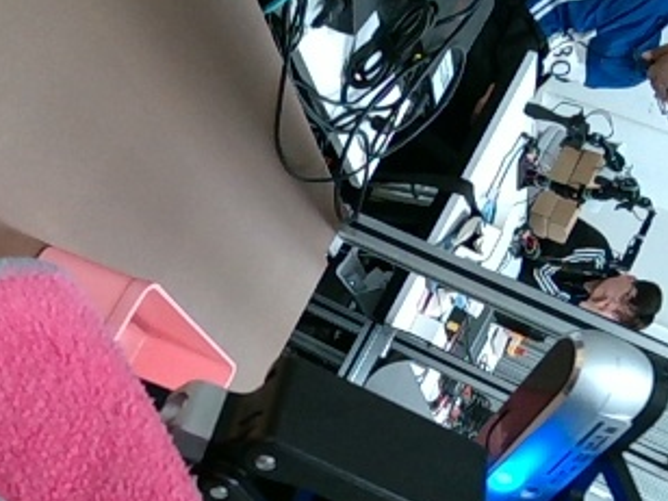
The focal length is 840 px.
### What's the distance from my viewpoint to the spot at 306,228? Tell me briefly.
115.7 cm or so.

### How far are the spot at 289,322 and the spot at 534,144 from each other? Tell me briefly.
The distance is about 139.3 cm.

### The spot at 534,144 farther than the spot at 289,322 by? Tell me briefly.
Approximately 119.3 cm.

### Say which is nearer to the lens: the spot at 170,426 or the spot at 111,322. Tell me briefly.
That's the spot at 170,426.

### Report the depth value at the spot at 439,172. Tell me briefly.
204.5 cm.

### how far between the spot at 85,131 and the spot at 111,322
Tell me briefly.
I get 14.9 cm.

### distance from camera to the spot at 85,131? Tell me briefly.
64.3 cm, roughly.

### how far apart the spot at 306,228 and the spot at 170,426
Tell me briefly.
About 95.3 cm, straight-line.

